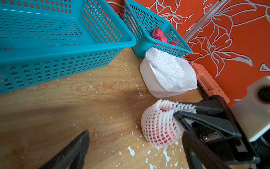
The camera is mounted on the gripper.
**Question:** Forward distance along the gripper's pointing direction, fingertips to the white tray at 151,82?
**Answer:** about 196 mm

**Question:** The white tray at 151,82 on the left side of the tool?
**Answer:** nope

